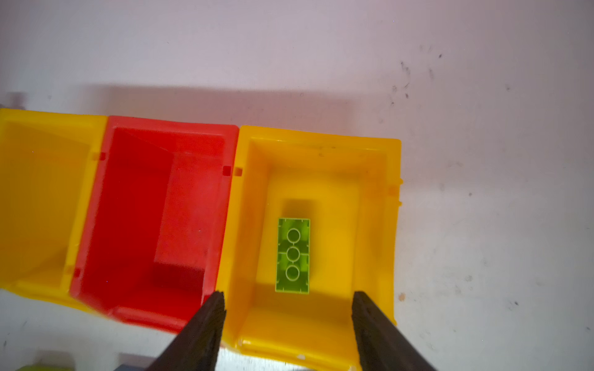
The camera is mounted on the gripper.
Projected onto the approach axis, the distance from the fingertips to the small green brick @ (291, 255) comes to 0.086 meters.
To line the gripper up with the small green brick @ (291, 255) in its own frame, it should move 0.007 meters to the right and 0.058 meters down.
